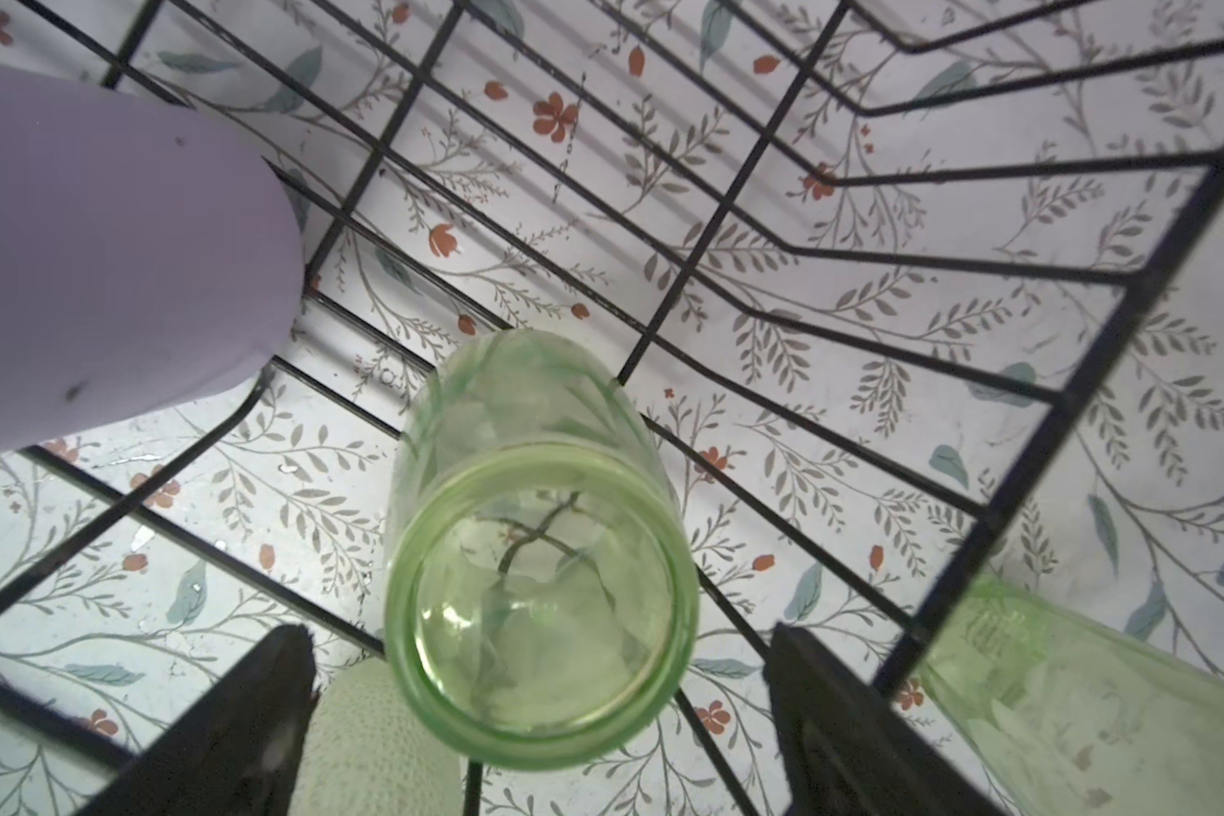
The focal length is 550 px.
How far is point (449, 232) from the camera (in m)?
0.207
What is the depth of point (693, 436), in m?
0.223
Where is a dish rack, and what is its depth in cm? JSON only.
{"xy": [918, 619], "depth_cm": 10.9}
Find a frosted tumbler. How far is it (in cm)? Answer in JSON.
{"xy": [544, 589], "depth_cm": 10.6}
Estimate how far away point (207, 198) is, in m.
0.131
